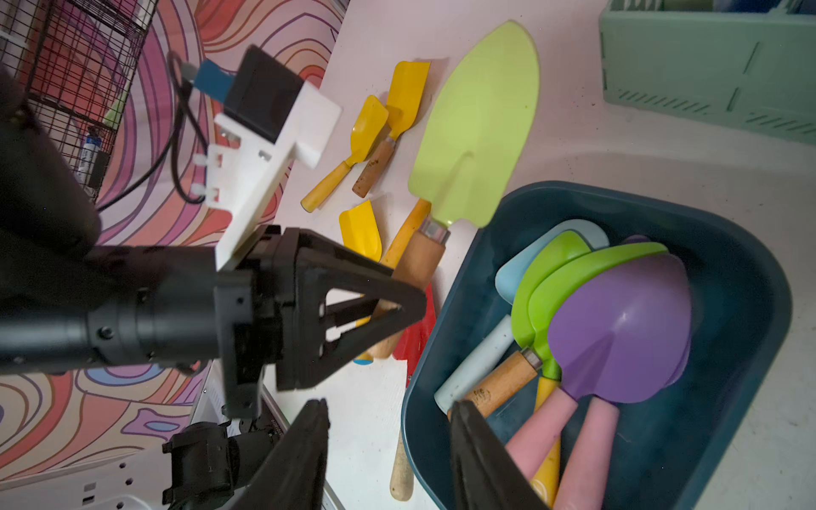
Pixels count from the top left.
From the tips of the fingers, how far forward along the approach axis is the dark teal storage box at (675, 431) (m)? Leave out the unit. 0.054
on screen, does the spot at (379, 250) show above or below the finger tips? above
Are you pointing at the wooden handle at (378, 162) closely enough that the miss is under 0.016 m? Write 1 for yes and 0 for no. 0
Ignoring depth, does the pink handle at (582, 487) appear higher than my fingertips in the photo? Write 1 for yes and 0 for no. 0
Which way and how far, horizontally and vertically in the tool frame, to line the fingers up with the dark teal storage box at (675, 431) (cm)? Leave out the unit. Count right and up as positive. 17.7, -8.6
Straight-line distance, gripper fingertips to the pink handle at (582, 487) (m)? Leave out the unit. 0.190
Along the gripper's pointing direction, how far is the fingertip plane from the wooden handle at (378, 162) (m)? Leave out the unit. 0.356
